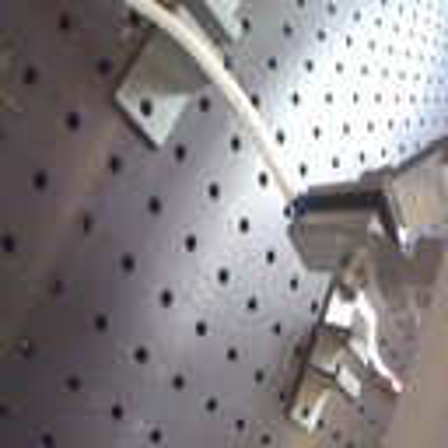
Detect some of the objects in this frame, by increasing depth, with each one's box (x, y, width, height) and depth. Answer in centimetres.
metal bracket: [116, 0, 126, 147], 17.1 cm
metal bracket: [290, 284, 78, 146], 22.4 cm
white cable: [357, 290, 45, 102], 26.5 cm

